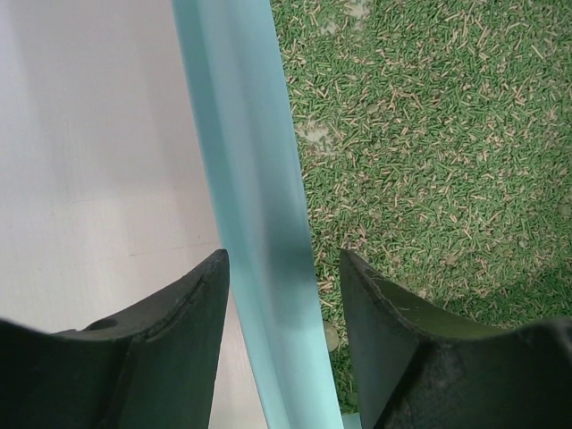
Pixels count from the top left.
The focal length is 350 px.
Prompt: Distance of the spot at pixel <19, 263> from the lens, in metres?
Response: 0.262 m

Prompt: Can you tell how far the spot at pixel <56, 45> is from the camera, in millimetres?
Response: 257 mm

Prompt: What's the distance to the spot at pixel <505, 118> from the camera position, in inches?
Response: 11.1 in

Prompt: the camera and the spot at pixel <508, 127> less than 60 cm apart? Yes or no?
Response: yes

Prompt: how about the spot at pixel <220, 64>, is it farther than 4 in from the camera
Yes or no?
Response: yes

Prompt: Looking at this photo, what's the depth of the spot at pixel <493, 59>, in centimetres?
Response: 28.1 cm

